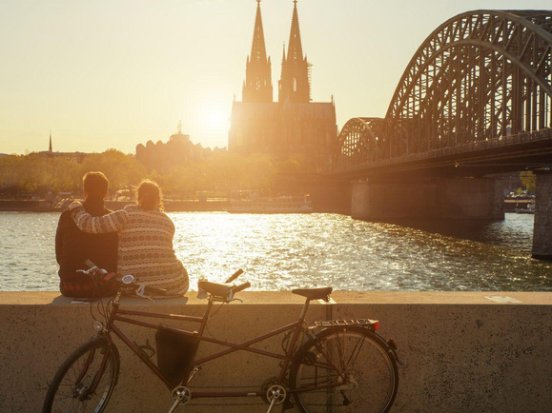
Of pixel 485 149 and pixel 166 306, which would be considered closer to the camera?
pixel 166 306

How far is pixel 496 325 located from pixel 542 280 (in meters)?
31.6

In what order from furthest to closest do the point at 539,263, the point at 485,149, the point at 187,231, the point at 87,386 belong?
the point at 187,231 > the point at 485,149 > the point at 539,263 > the point at 87,386

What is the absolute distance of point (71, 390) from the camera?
5.66 meters

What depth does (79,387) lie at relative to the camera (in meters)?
5.70

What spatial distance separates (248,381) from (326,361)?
0.73 meters

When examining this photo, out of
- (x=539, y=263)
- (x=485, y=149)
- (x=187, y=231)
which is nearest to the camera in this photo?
(x=539, y=263)

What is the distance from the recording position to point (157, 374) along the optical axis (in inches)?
230

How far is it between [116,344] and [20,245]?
172ft

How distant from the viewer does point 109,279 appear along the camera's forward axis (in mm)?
5740

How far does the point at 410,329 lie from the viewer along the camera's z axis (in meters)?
6.20

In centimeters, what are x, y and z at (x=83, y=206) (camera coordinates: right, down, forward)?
(-175, 0, 676)

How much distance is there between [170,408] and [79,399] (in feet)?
2.53

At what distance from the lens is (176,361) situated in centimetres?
581

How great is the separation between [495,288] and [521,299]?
28.2 meters

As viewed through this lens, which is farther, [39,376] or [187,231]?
[187,231]

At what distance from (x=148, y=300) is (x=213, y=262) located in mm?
39673

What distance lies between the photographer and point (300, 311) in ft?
19.9

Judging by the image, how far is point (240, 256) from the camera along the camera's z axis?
4893 centimetres

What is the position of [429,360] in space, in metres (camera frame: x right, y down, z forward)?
(1.28, 1.28, 6.23)

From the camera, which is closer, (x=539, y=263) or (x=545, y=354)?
(x=545, y=354)

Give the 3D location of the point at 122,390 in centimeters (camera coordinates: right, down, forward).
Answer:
(-127, 152, 615)

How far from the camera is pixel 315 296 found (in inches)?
229
